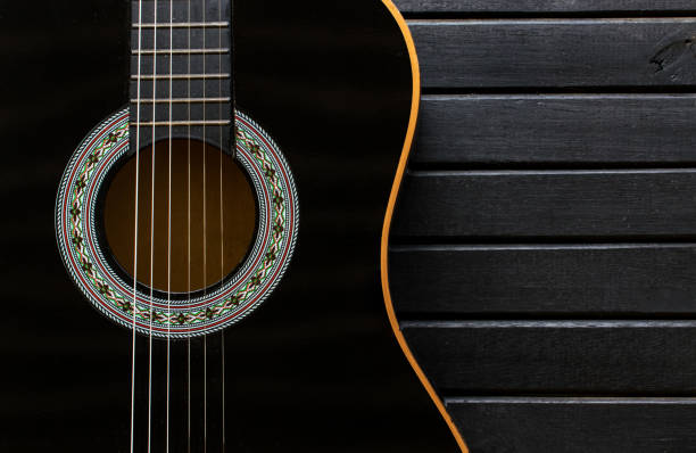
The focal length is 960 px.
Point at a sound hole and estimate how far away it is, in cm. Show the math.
Location: (188, 216)
Endpoints: (109, 245), (251, 188)
Size in the image = sqrt((251 - 109)^2 + (245 - 188)^2) = 153 px
Real size ≈ 8.8 cm
Distance = focal length * real size / size in the image = 960 * 8.8 / 153 = 55.2 cm
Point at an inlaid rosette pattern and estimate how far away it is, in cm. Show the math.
Location: (190, 309)
Endpoints: (56, 231), (295, 240)
Size in the image = sqrt((295 - 56)^2 + (240 - 231)^2) = 239 px
Real size ≈ 13.0 cm
Distance = focal length * real size / size in the image = 960 * 13.0 / 239 = 52.2 cm
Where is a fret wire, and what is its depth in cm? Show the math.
Location: (183, 100)
Endpoints: (131, 100), (230, 99)
Size in the image = sqrt((230 - 131)^2 + (100 - 99)^2) = 99 px
Real size ≈ 5.5 cm
Distance = focal length * real size / size in the image = 960 * 5.5 / 99 = 53.3 cm
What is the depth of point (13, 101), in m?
0.533
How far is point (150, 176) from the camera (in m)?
0.547
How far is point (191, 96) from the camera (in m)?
0.538
